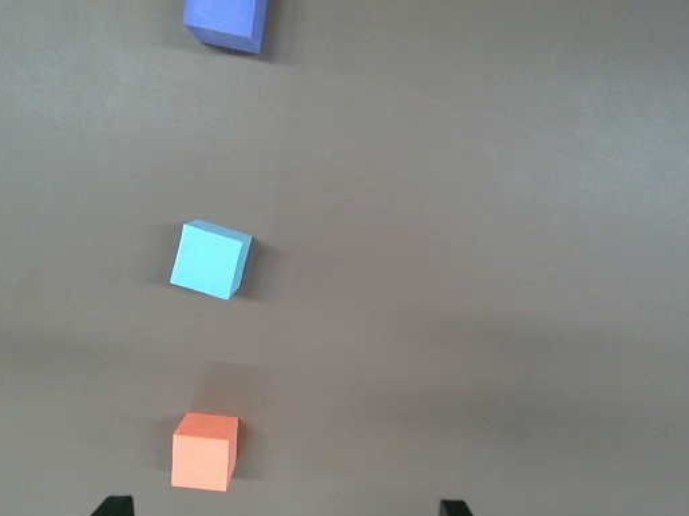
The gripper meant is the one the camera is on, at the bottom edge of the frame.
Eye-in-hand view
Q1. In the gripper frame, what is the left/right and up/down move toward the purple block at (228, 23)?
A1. Left by 71 millimeters and up by 284 millimeters.

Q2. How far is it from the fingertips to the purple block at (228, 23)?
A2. About 430 millimeters.

